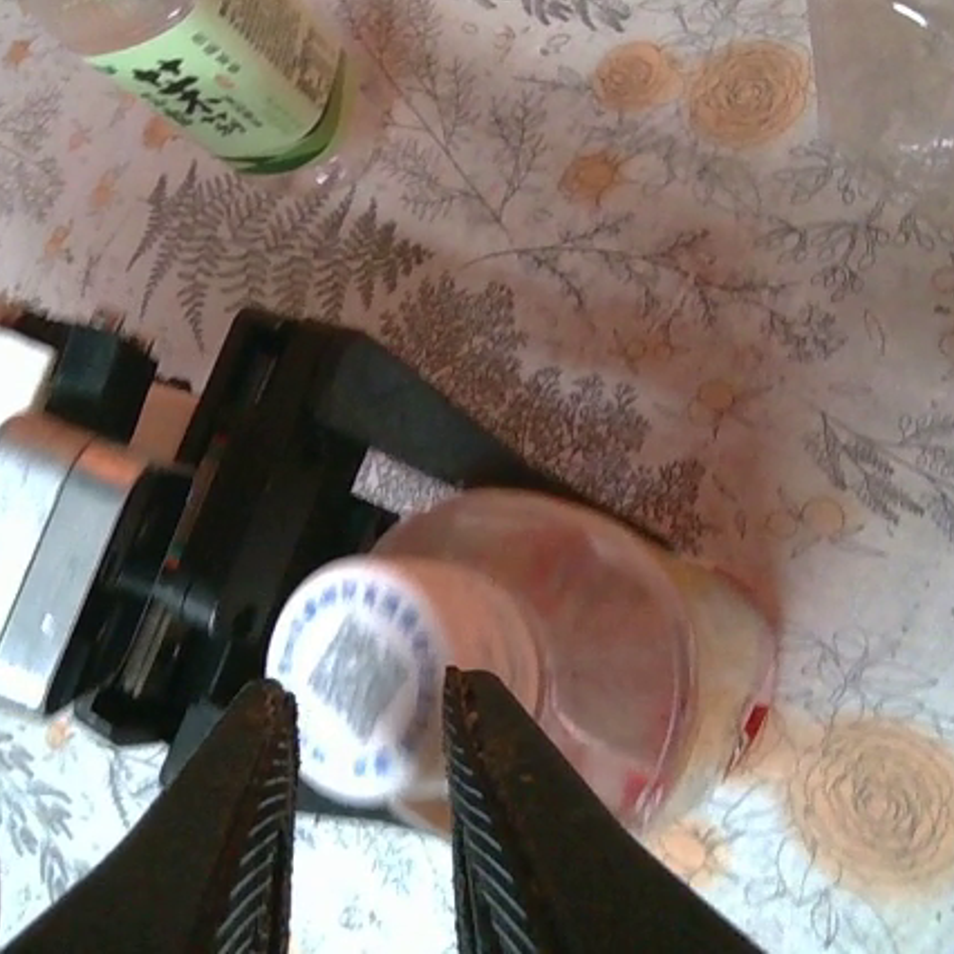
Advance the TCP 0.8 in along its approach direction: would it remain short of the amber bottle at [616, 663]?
yep
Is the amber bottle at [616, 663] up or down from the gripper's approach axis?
down
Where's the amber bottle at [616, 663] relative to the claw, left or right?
right
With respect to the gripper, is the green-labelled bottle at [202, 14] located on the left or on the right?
left
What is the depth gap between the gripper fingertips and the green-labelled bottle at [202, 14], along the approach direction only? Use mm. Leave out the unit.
216
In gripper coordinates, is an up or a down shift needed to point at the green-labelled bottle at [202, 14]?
up
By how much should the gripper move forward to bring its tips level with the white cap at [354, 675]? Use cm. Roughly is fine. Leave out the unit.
1
